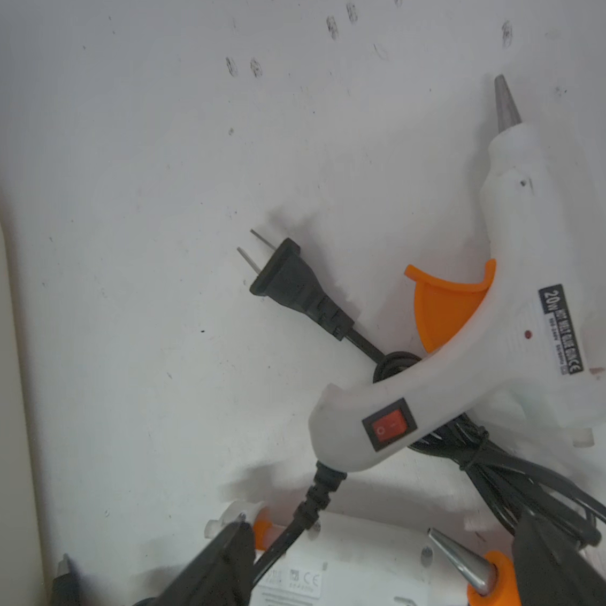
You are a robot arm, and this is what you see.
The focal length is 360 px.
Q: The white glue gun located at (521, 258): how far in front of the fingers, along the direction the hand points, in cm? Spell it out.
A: six centimetres
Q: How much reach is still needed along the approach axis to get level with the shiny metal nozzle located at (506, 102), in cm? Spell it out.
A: ten centimetres
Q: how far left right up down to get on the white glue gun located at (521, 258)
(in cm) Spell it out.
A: six centimetres to the right and five centimetres up
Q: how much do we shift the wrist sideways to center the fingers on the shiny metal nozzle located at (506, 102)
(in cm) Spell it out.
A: six centimetres to the right
